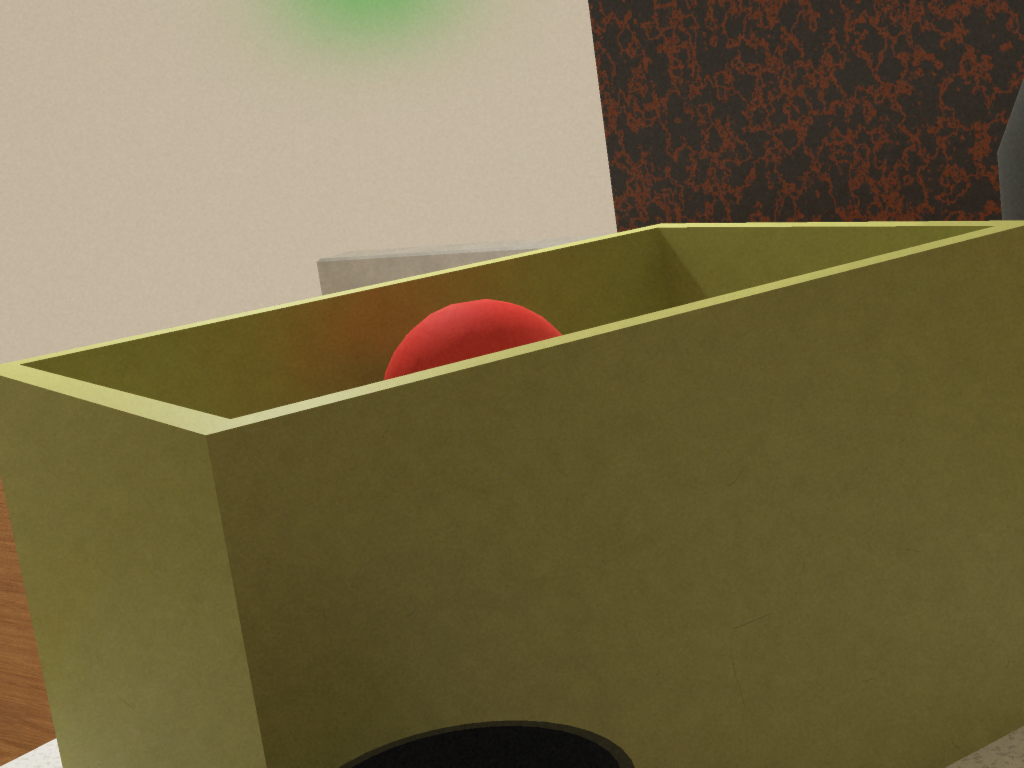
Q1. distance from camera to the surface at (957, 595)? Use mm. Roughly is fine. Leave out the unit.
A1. 490

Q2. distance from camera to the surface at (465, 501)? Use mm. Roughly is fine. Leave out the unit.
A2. 381

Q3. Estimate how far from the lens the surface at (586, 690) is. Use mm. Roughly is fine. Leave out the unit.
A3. 408

